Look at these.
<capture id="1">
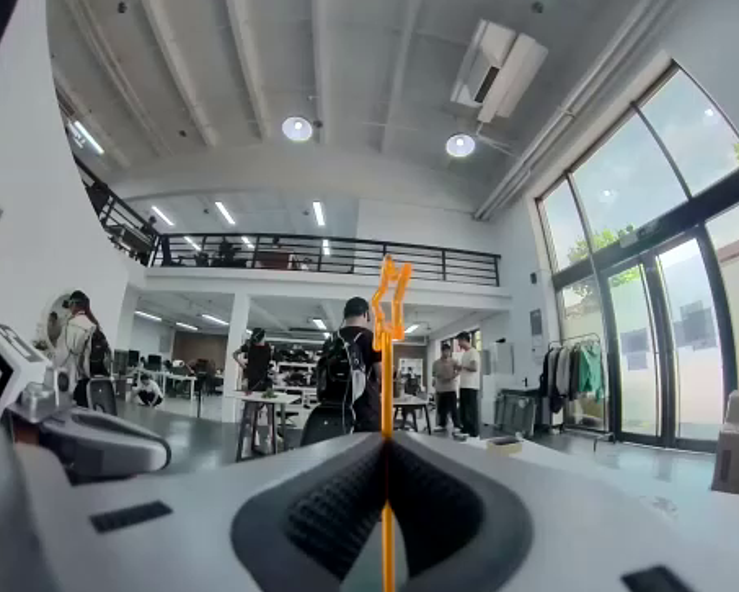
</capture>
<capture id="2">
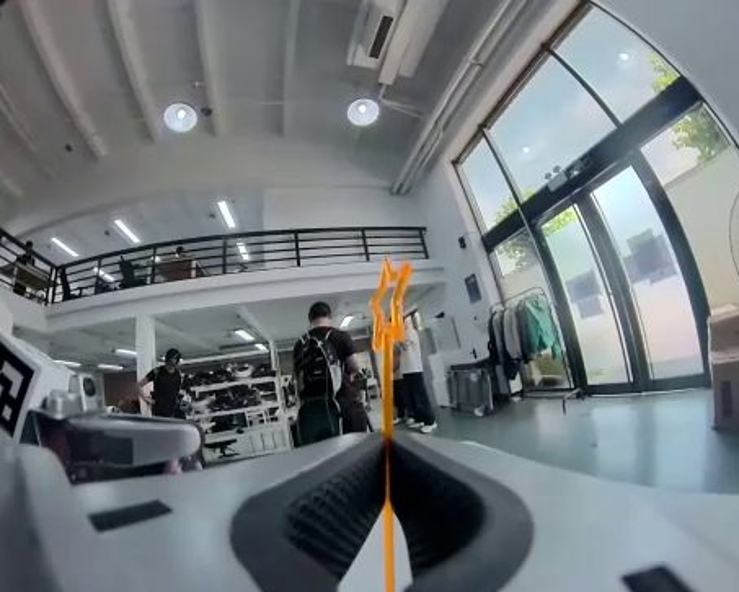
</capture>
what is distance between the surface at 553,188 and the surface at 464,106 The distance from the surface at 553,188 to the surface at 464,106 is 2.38 m.
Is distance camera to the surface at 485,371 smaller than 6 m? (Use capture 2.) yes
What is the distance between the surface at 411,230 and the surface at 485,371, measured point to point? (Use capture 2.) Going straight from the surface at 411,230 to the surface at 485,371 covers 3.42 m.
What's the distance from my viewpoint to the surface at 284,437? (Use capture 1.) The surface at 284,437 appears at a camera distance of 3.00 m.
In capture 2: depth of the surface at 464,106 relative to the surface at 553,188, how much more Compared with the surface at 553,188, the surface at 464,106 is farther from the lens by 1.05 m.
